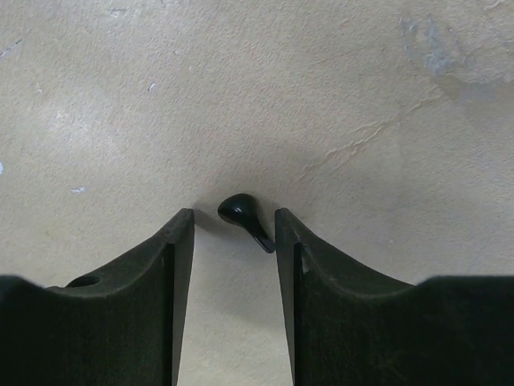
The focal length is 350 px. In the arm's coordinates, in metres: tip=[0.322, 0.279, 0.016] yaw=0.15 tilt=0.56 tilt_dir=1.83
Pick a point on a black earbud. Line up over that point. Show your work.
Black earbud: pixel (237, 209)
Spot straight below the gripper: (234, 214)
Gap right in the picture ~ 0.002 m
Gap up in the picture ~ 0.004 m
Picture right, in the arm's axes = (cos(yaw), sin(yaw)) = (cos(0.15), sin(0.15)) = (0.989, 0.149)
Picture up, in the arm's axes = (-sin(yaw), cos(yaw)) = (-0.149, 0.989)
Move = gap right * picture right + gap up * picture up = 0.002 * (0.989, 0.149) + 0.004 * (-0.149, 0.989) = (0.001, 0.004) m
Goal = tip + move = (0.322, 0.279) + (0.001, 0.004) = (0.323, 0.283) m
Distance to move = sqrt(0.001**2 + 0.004**2) = 0.004 m
Lined up before the move (within 0.02 m)? 0.004 < 0.02, so yes
